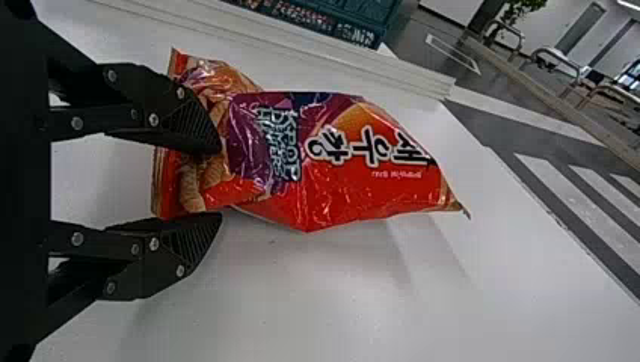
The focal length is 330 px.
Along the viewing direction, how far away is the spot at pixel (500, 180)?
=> Roughly 45.0 cm from the viewpoint.
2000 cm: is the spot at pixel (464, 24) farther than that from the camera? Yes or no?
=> No.
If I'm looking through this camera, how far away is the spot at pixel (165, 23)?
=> Looks like 39.5 cm.
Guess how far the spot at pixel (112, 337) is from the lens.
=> 14.3 cm, roughly.
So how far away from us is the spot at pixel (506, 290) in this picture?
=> The spot at pixel (506, 290) sits about 27.6 cm away.
